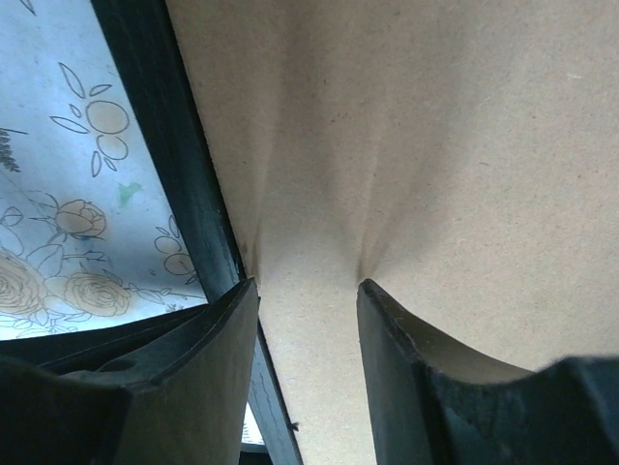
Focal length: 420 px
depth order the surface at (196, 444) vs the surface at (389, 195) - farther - The surface at (389, 195).
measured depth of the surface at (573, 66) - 4 inches.
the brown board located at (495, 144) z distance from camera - 5 inches.
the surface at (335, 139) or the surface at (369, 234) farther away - The surface at (369, 234).
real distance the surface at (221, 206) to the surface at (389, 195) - 2 inches.
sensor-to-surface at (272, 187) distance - 5 inches.
